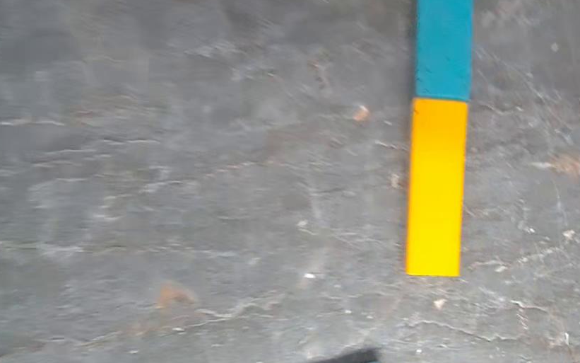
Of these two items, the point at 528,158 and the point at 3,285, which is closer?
the point at 528,158

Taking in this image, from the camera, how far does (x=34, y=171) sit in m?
0.290

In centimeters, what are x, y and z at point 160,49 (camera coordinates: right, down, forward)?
(-6.0, -6.2, 28.5)

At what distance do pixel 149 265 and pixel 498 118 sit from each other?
0.683 ft

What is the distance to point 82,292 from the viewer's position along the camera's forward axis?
0.286 m

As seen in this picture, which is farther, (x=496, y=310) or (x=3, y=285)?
(x=3, y=285)

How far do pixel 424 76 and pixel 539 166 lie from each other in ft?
0.279

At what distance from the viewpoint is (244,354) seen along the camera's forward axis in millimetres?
275

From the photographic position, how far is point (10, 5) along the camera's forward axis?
0.294 m

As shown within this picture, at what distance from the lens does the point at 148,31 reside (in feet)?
0.937

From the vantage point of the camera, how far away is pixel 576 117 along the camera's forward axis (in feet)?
0.833

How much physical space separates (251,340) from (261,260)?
0.043m

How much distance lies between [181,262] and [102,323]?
51 mm

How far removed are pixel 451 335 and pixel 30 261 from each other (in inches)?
8.94

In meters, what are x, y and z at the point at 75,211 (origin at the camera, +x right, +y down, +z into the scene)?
(-0.104, 0.018, 0.287)

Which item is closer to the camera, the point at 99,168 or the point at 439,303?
the point at 439,303

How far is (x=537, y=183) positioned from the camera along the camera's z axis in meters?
0.255

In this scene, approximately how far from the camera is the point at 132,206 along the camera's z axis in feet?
0.932

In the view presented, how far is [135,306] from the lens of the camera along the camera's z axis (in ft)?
0.926

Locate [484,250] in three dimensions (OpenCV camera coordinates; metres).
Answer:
(0.115, 0.037, 0.258)

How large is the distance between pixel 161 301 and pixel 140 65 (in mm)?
116
